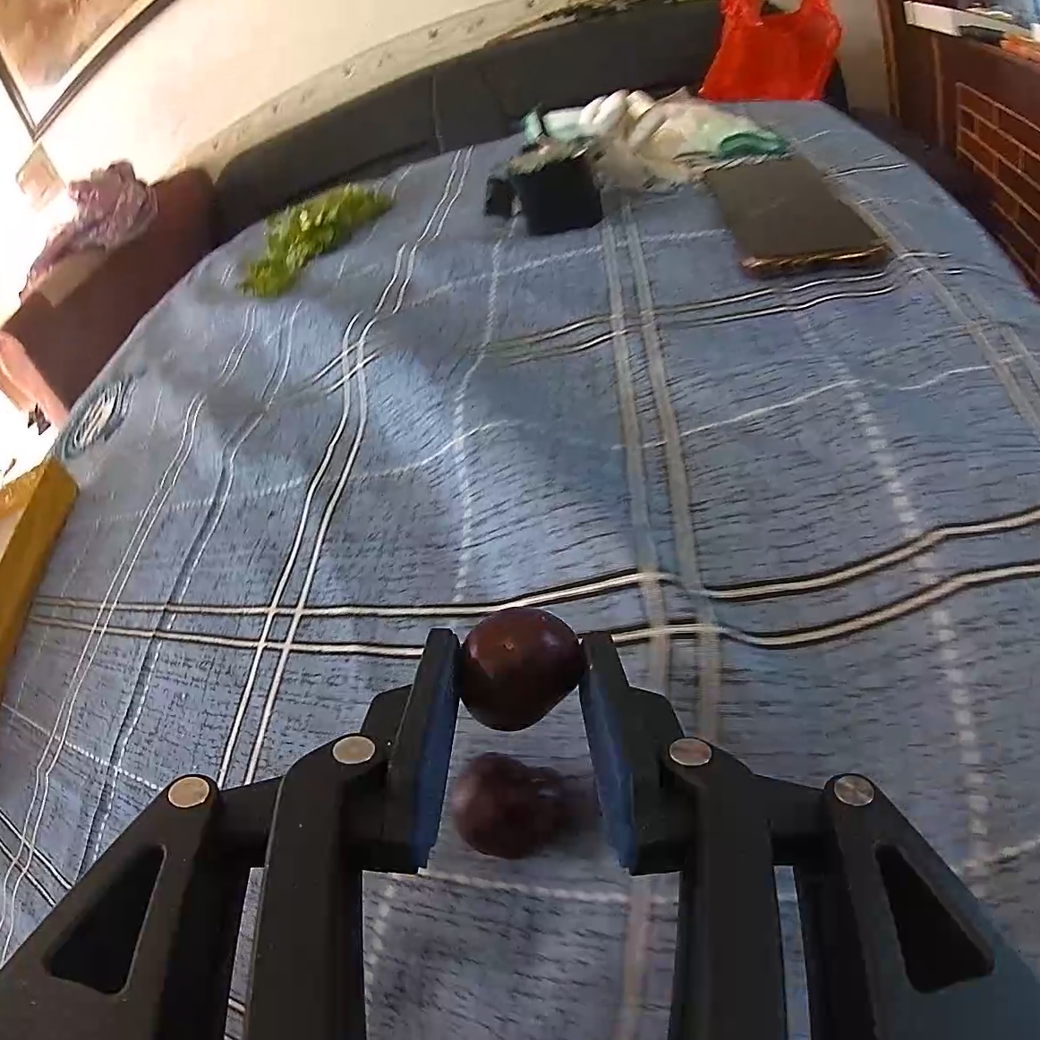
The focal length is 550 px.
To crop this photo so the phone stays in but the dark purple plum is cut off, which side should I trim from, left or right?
left
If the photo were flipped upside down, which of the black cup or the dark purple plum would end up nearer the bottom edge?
the black cup
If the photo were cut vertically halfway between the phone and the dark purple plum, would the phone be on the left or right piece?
right
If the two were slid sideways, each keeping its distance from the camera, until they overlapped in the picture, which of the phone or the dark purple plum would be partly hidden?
the phone
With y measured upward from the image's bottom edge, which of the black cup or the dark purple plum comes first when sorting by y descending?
the black cup
